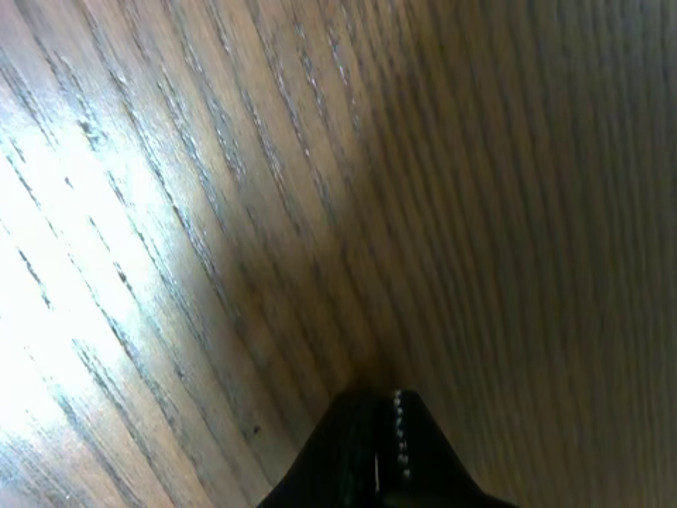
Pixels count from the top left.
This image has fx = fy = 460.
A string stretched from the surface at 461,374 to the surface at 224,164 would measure 6.6cm.
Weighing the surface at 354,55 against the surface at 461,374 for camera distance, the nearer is the surface at 354,55.
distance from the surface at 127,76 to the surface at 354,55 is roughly 3.6cm
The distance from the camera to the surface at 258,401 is 9.4cm.
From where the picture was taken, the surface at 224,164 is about 7.9cm away.
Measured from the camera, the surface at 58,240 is 7.8cm away.
